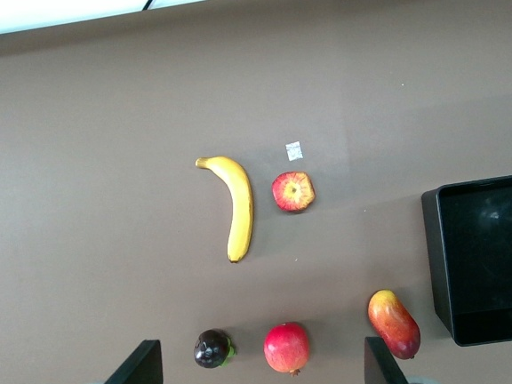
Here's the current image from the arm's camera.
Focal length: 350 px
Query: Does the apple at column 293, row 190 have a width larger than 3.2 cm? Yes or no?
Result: yes
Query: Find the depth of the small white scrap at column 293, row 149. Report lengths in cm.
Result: 59.8 cm
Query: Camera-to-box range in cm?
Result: 58.3 cm
